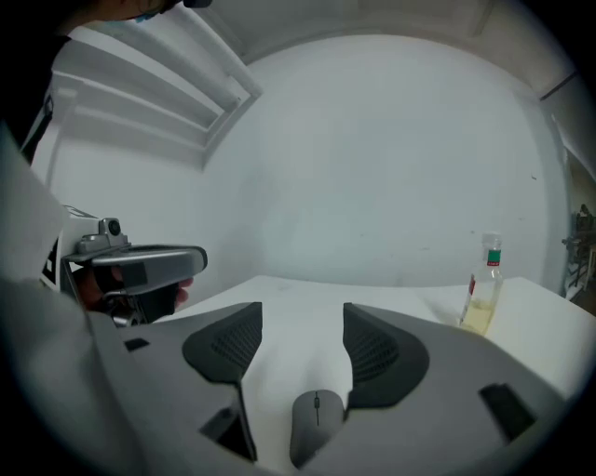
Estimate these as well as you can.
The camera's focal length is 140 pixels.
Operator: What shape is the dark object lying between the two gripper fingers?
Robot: A rounded, elongated oval
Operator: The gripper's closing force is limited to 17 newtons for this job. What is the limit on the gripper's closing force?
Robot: The closing force is limited to 17 newtons.
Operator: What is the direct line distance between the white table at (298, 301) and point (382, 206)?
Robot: About 18.9 inches
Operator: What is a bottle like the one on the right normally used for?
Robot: It is normally used for holding and pouring liquid.
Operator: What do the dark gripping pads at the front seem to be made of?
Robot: They seem to be made of black rubber or a soft plastic.
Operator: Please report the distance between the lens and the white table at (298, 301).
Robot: About 15.8 inches
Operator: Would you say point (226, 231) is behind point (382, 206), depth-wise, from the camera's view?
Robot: Yes
